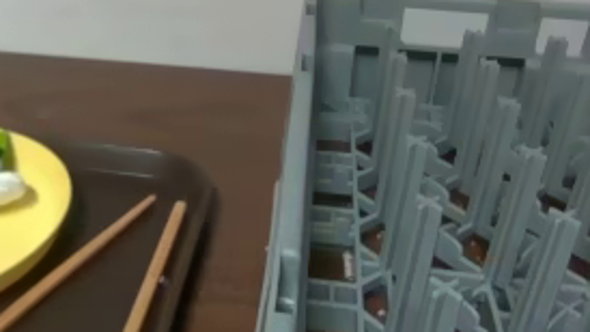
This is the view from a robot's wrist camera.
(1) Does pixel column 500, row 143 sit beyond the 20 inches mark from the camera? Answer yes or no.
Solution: no
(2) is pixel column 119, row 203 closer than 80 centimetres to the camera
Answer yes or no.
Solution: yes
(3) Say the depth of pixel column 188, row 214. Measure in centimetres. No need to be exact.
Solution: about 42 centimetres
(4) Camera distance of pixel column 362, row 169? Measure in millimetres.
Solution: about 476 millimetres
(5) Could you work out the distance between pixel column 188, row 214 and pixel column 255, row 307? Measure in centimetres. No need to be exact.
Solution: about 9 centimetres
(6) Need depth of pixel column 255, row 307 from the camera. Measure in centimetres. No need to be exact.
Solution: about 36 centimetres
